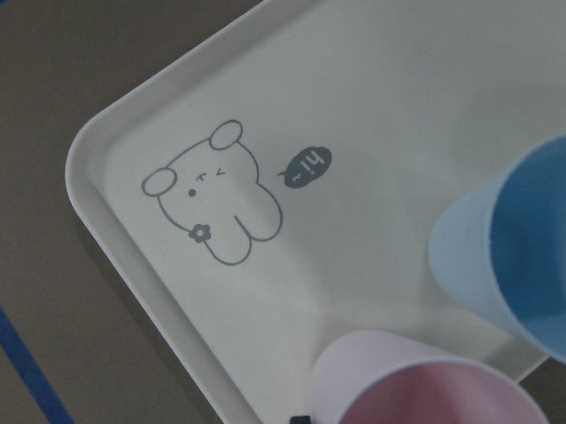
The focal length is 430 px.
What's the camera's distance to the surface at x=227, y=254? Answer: 0.21 m from the camera.
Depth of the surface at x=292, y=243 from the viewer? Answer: Its depth is about 0.22 m.
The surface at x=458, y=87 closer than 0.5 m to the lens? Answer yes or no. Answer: Yes
